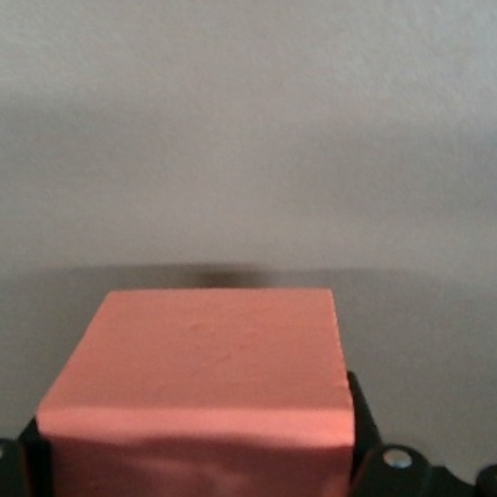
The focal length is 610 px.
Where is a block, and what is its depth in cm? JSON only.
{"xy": [195, 419], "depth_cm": 11.2}
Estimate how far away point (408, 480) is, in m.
0.107
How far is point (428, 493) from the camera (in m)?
0.106
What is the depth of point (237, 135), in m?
0.201
